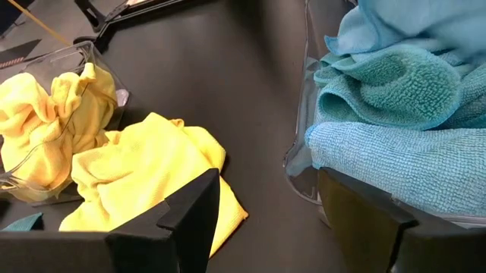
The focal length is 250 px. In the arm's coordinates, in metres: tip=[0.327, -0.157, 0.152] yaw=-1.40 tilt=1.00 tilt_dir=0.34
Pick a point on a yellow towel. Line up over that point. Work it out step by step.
Yellow towel: pixel (36, 113)
Spot straight below the gripper: (300, 253)
Error right in the picture ≈ -0.318 m
Error up in the picture ≈ 0.172 m
Picture right, in the arm's axes = (cos(yaw), sin(yaw)) = (cos(-1.40), sin(-1.40)) = (0.170, -0.985)
Picture up, in the arm's axes = (-sin(yaw), cos(yaw)) = (0.985, 0.170)
Move = error right × picture right + error up × picture up = -0.318 × (0.170, -0.985) + 0.172 × (0.985, 0.170) = (0.115, 0.342) m
Target = tip + move = (0.327, -0.157) + (0.115, 0.342) = (0.442, 0.185) m
Distance to move = √(0.115² + 0.342²) = 0.361 m
Lined up before moving (within 0.02 m)? 0.361 ≥ 0.02, so no
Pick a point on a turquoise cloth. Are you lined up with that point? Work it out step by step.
Turquoise cloth: pixel (23, 224)
Spot straight below the gripper: (300, 253)
Error right in the picture ≈ -0.390 m
Error up in the picture ≈ 0.059 m
Picture right, in the arm's axes = (cos(yaw), sin(yaw)) = (cos(-1.40), sin(-1.40)) = (0.170, -0.985)
Picture up, in the arm's axes = (-sin(yaw), cos(yaw)) = (0.985, 0.170)
Move = error right × picture right + error up × picture up = -0.390 × (0.170, -0.985) + 0.059 × (0.985, 0.170) = (-0.008, 0.394) m
Target = tip + move = (0.327, -0.157) + (-0.008, 0.394) = (0.319, 0.237) m
Distance to move = √((-0.008)² + 0.394²) = 0.394 m
Lined up (within 0.02 m)? 0.394 ≥ 0.02, so no
